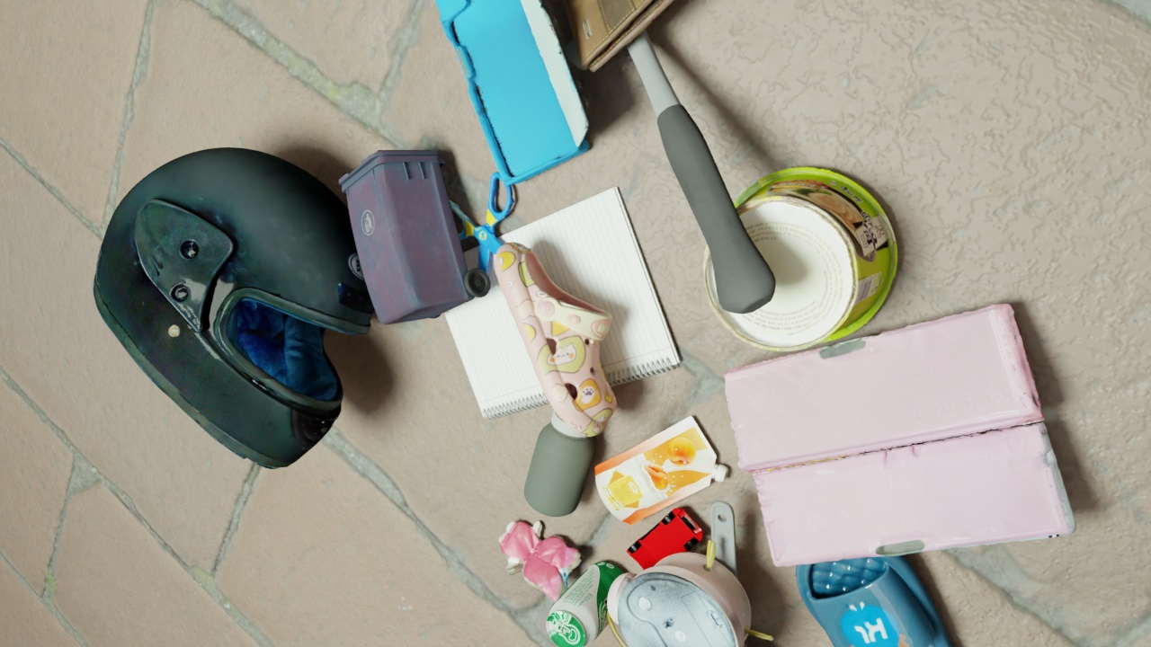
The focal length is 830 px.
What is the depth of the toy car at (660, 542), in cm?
81.8
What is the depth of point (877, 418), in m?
0.631
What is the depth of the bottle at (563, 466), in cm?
83.3
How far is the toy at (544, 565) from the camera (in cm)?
89.3
